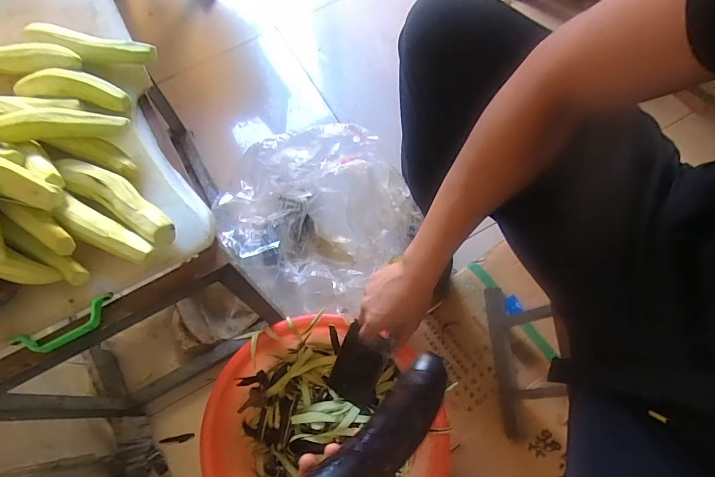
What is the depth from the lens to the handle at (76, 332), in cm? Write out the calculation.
Opposite edges: (11, 345), (112, 295)
Actual size parallel to the image plane ≈ 13.8 cm
Size in pixels = √((112 − 11)² + (345 − 295)²) = 113 px
Focal length ≈ 400 px
Distance = focal length × actual size / size in pixels = 400 × 13.8 / 113 = 48.8 cm
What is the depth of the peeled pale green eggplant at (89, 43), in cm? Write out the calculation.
Opposite edges: (24, 33), (154, 59)
Actual size parallel to the image plane ≈ 19.0 cm
Size in pixels = √((154 − 24)² + (59 − 33)²) = 133 px
Distance = focal length × actual size / size in pixels = 400 × 19.0 / 133 = 57.1 cm
